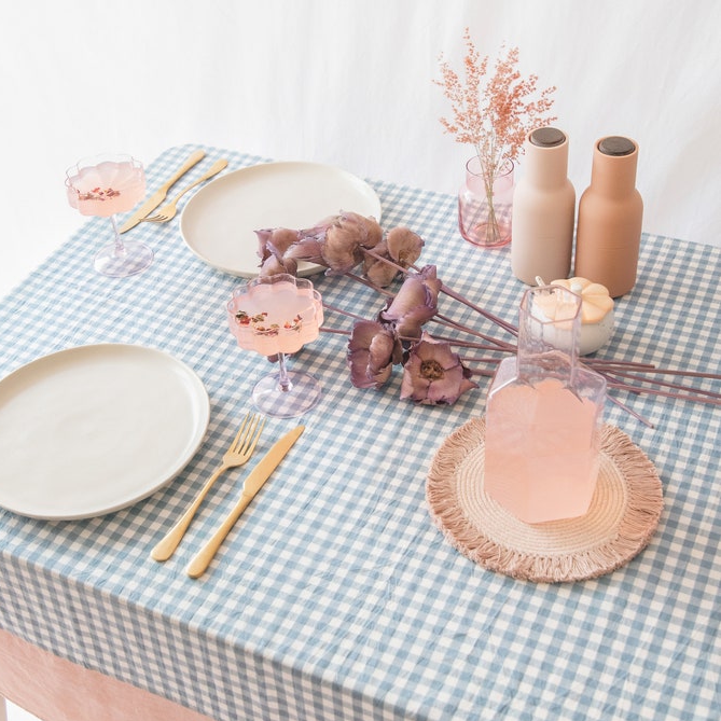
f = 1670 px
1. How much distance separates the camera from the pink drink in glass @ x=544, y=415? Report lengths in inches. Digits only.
63.7
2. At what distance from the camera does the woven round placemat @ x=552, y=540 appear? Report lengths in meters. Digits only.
1.665
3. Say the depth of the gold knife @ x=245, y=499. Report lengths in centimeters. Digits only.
173.9
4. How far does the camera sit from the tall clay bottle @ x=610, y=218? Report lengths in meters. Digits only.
1.889
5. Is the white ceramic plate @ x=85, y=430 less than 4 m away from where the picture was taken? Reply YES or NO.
YES
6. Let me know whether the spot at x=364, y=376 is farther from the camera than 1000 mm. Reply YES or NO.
YES
